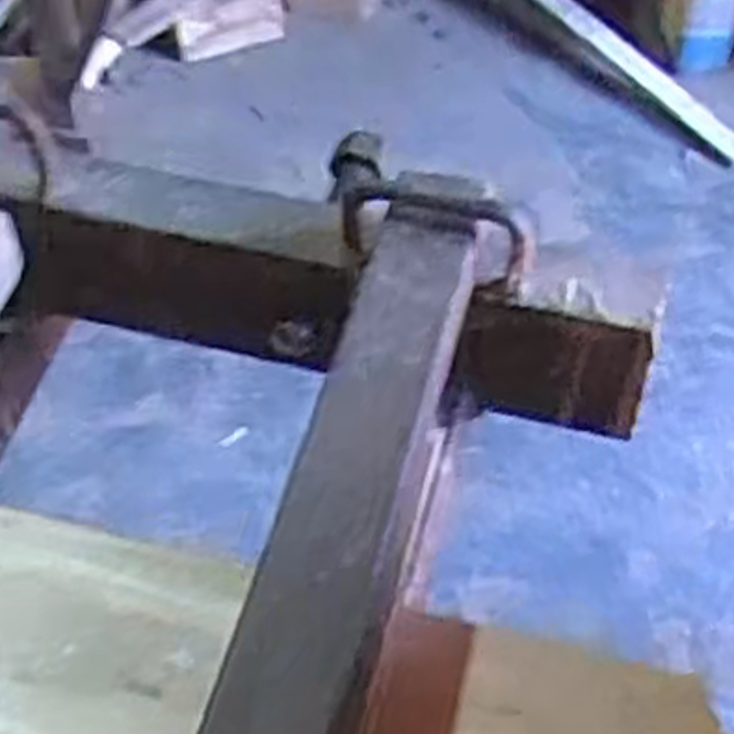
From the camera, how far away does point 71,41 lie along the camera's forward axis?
2.020 m

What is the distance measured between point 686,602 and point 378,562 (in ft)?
3.183

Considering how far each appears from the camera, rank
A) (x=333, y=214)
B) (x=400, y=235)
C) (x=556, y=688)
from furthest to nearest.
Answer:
1. (x=333, y=214)
2. (x=400, y=235)
3. (x=556, y=688)

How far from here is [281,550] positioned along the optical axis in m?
0.659

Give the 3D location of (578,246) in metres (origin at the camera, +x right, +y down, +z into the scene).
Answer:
(0.312, -0.177, 1.939)

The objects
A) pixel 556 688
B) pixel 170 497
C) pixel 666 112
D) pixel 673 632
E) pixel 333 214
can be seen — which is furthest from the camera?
pixel 666 112

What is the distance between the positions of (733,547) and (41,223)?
100.6 cm

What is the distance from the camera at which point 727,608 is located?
1530mm

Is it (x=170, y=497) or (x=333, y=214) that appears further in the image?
(x=170, y=497)

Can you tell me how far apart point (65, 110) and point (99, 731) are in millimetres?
1524

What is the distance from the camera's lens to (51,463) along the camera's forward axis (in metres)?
1.681

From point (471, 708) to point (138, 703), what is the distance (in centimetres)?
17.7

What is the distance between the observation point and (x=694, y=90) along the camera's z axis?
2.036 meters

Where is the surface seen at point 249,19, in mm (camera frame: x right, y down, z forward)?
(-185, -550, 2099)

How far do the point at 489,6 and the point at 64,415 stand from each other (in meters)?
1.014

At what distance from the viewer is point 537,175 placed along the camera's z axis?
6.471ft

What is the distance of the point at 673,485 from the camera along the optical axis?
5.363ft

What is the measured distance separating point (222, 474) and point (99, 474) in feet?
0.507

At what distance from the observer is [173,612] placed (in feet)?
2.418

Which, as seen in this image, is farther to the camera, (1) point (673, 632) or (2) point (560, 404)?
(1) point (673, 632)

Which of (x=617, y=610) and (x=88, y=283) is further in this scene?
(x=617, y=610)

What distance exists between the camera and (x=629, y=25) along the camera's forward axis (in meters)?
2.241

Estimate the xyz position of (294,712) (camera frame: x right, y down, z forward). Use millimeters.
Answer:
(-34, 160, 609)
